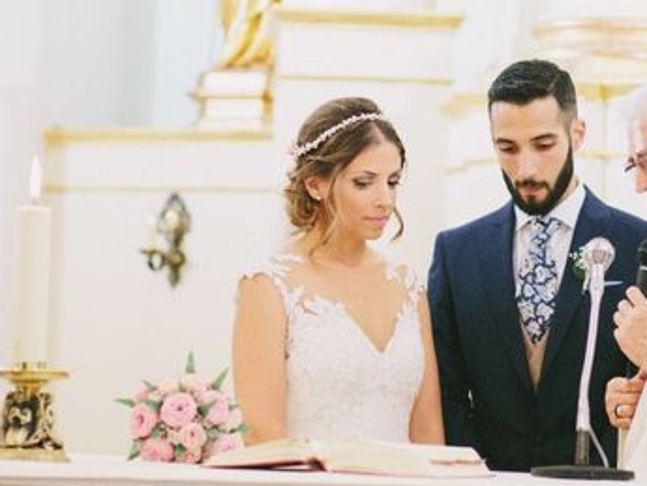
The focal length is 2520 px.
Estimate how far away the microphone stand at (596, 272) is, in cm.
358.5
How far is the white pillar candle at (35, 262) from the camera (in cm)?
362.3
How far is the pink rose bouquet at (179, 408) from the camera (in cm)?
375.4
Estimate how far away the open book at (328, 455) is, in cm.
335.4
